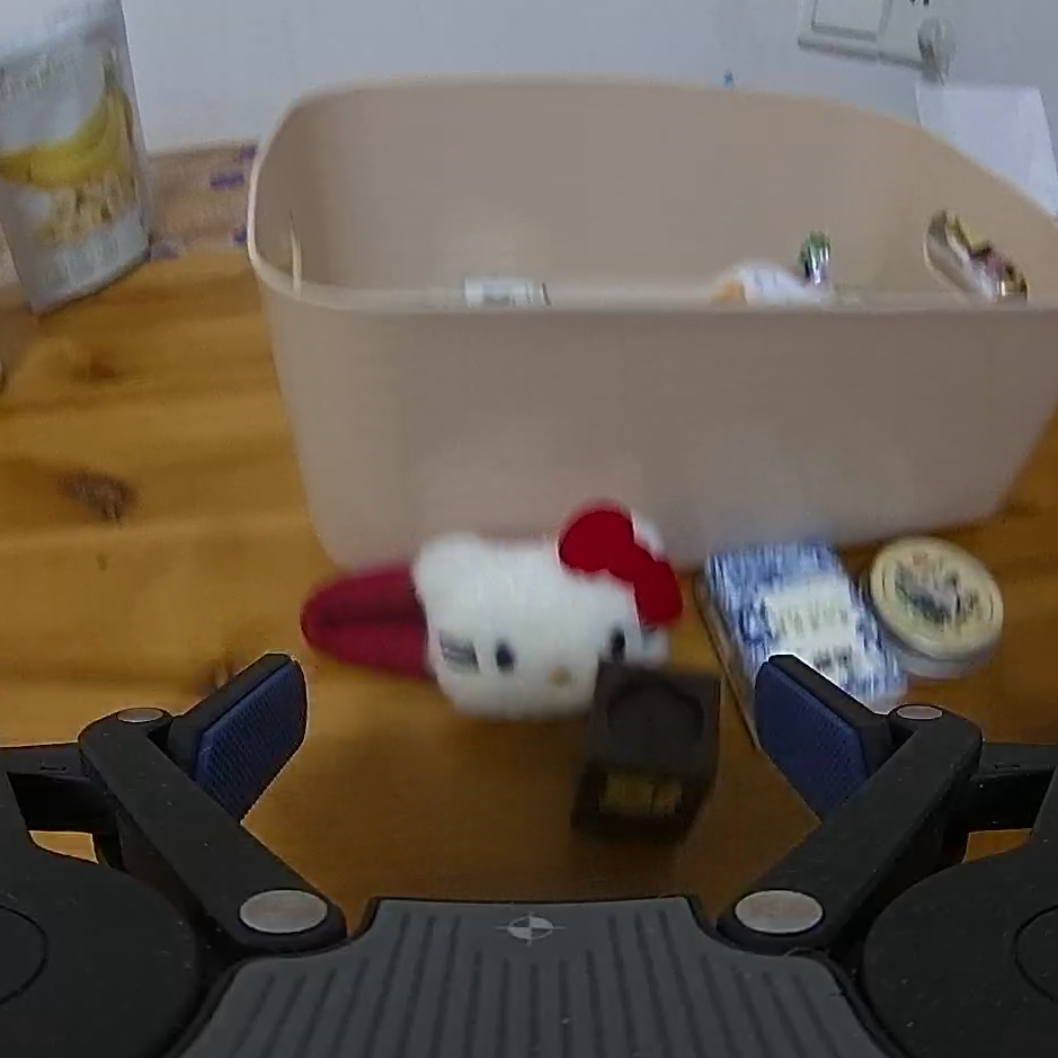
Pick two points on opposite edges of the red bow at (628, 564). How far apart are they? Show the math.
Physical size ~ 3.8 cm
Endpoints: (570, 520), (682, 606)
Size in pixels = sqrt((682 - 570)**2 + (606 - 520)**2) = 141 px
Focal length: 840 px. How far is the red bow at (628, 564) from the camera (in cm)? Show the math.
Depth = focal length * physical size / size in pixels = 840 * 3.8 / 141 = 22.6 cm
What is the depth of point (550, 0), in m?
0.575
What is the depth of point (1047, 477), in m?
0.342
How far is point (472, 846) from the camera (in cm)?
20.9
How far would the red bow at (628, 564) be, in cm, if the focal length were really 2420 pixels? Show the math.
Depth = focal length * physical size / size in pixels = 2420 * 3.8 / 141 = 65.2 cm
